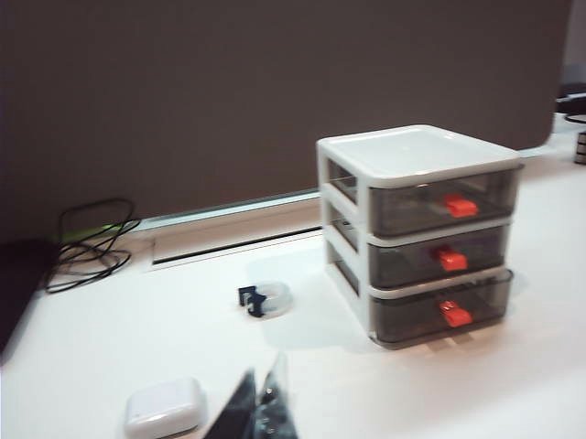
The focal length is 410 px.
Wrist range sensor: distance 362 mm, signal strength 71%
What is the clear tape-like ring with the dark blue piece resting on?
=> It is resting on the white tabletop.
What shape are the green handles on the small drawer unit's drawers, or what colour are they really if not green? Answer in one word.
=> Red.
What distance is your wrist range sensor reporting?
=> My wrist range sensor is reporting 362 mm.
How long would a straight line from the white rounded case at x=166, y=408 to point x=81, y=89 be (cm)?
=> 44.8 cm
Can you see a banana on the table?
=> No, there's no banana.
